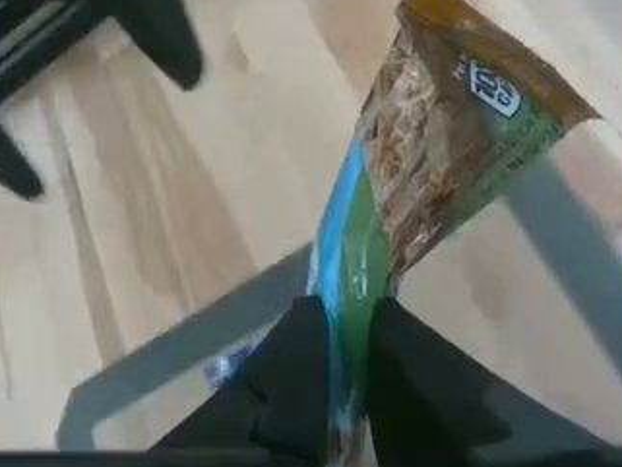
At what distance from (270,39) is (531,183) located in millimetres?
170

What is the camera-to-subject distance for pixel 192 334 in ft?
1.087

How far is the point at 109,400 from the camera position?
1.119 ft

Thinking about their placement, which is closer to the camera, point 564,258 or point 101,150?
point 564,258

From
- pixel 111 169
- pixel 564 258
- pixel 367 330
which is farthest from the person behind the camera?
pixel 111 169

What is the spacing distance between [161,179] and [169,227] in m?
0.032

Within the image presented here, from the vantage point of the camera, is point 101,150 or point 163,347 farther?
point 101,150

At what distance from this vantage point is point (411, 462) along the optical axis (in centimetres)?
7.5

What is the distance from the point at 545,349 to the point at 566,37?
14.3 cm

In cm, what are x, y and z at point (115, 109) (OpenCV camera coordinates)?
(-12.6, -8.0, 39.7)

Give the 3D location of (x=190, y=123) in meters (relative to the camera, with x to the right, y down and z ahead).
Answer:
(-0.072, -0.066, 0.369)

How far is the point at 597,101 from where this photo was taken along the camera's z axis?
0.920ft

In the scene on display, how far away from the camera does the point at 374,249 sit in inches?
3.89

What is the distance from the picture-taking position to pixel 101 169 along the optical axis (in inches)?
15.28

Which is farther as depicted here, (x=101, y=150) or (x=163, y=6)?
(x=101, y=150)

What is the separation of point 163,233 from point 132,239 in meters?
0.022

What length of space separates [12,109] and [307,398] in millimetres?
440

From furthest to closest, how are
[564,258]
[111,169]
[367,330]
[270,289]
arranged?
[111,169] > [270,289] > [564,258] > [367,330]

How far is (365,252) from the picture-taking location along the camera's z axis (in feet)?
0.326

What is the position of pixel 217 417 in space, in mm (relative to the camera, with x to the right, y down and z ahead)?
(-10, 19, 65)

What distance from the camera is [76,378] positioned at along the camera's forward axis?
354 millimetres

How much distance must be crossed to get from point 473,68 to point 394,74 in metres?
0.013

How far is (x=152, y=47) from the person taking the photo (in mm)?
119
